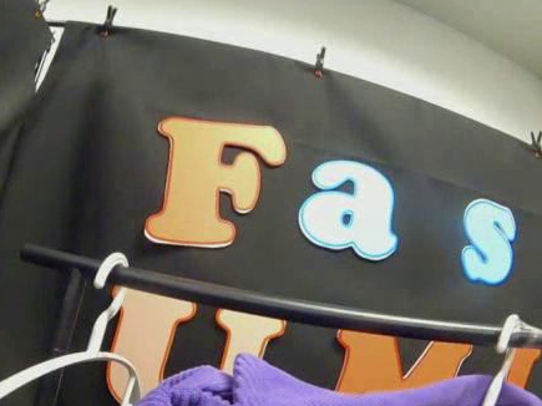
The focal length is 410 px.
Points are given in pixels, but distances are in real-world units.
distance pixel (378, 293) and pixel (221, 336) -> approximately 32 centimeters
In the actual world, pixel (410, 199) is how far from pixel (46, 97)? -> approximately 87 centimeters
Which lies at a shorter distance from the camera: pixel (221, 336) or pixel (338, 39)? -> pixel (221, 336)
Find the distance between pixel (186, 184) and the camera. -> approximately 76 centimeters
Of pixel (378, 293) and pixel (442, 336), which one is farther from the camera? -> pixel (378, 293)
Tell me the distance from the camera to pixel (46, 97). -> approximately 78 centimeters
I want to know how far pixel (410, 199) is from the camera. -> approximately 86 centimeters
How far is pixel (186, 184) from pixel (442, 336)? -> approximately 60 centimeters
